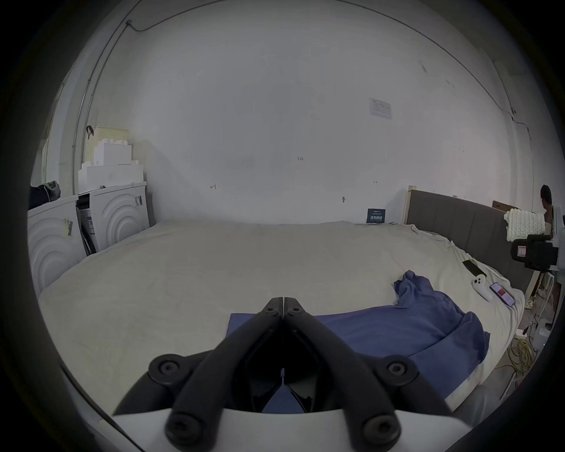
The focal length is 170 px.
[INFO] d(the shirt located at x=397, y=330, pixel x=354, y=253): 42.6 cm
